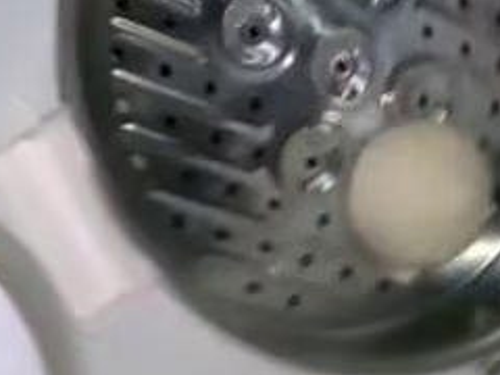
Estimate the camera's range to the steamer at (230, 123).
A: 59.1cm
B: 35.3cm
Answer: B
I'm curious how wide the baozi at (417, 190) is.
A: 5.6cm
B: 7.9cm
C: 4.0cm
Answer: B
